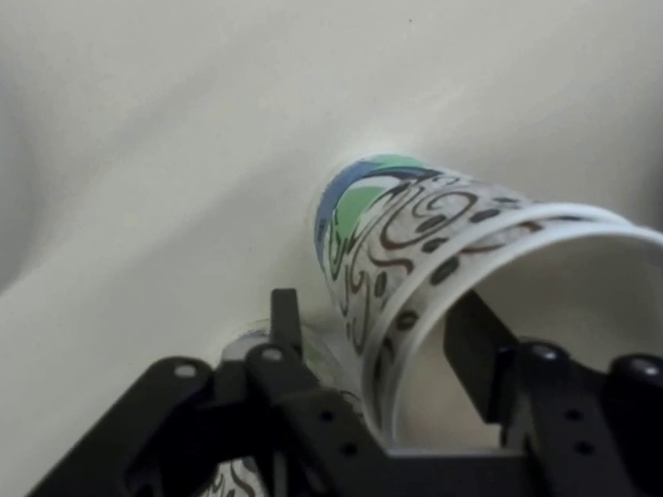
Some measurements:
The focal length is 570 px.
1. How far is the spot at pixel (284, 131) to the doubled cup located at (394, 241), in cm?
approx. 8.4 cm
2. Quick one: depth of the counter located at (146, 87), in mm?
approx. 207 mm
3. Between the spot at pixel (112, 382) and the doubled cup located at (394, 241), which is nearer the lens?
the doubled cup located at (394, 241)
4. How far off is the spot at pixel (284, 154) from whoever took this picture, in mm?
approx. 233 mm
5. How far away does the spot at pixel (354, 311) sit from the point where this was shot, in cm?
approx. 17.3 cm
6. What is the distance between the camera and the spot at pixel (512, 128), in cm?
approx. 25.9 cm
